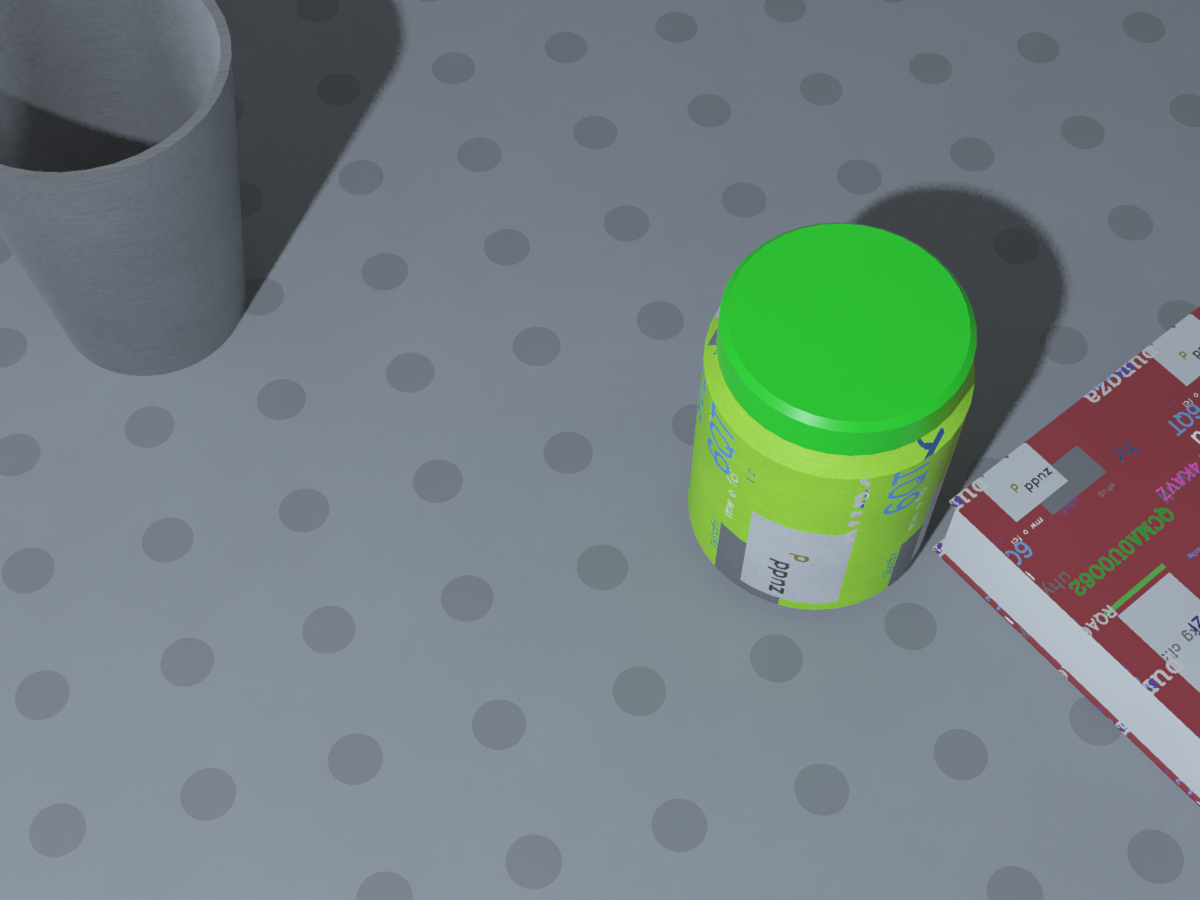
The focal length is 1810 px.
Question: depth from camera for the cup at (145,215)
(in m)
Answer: In camera coordinates, the cup at (145,215) has a depth of 0.498 m.

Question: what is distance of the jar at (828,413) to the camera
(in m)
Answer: Relative to the camera, the jar at (828,413) sits at a depth of 0.452 m.

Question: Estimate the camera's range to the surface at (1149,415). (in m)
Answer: In camera coordinates, the surface at (1149,415) has a depth of 0.538 m.

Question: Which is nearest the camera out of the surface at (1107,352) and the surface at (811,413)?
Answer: Checking the surface at (1107,352) against the surface at (811,413), the one with less depth is the surface at (811,413).

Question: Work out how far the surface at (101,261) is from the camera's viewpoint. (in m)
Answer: The photo places the surface at (101,261) at a depth of 0.512 m.

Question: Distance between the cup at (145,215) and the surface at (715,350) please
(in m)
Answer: Straight-line distance, the cup at (145,215) to the surface at (715,350): 0.162 m.

